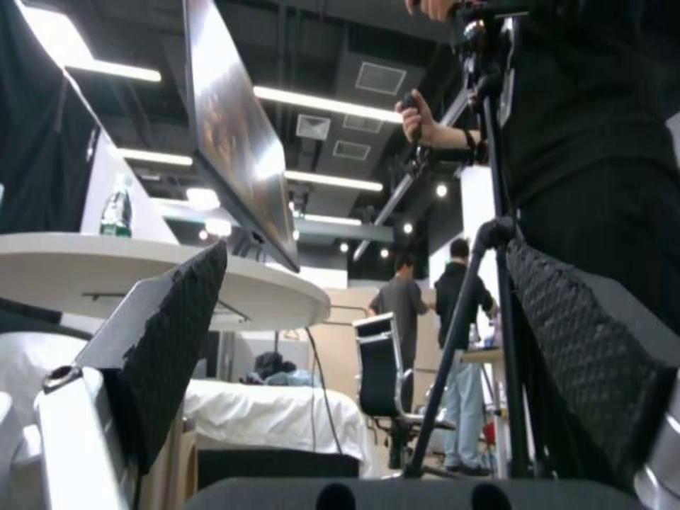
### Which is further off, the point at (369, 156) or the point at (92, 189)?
point at (369, 156)

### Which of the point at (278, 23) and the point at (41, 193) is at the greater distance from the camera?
point at (278, 23)

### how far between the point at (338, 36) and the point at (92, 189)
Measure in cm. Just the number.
311

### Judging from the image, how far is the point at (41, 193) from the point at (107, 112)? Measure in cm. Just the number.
351

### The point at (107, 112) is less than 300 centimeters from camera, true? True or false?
false

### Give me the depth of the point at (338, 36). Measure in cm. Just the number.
440

